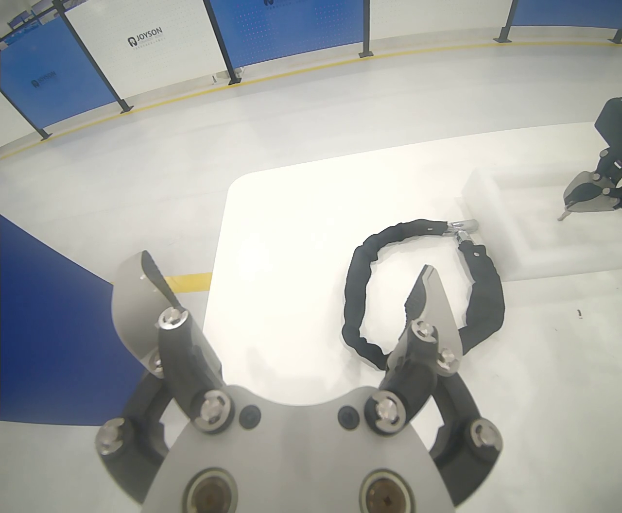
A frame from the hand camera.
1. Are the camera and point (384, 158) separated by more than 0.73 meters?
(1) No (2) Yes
1
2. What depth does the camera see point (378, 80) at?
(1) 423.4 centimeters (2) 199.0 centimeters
2
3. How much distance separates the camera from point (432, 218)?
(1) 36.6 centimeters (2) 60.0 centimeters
1
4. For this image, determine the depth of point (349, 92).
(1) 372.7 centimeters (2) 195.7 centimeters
2
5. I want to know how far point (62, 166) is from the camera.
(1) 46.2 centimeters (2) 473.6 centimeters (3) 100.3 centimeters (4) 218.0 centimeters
4
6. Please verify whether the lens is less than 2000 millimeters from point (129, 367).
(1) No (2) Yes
2
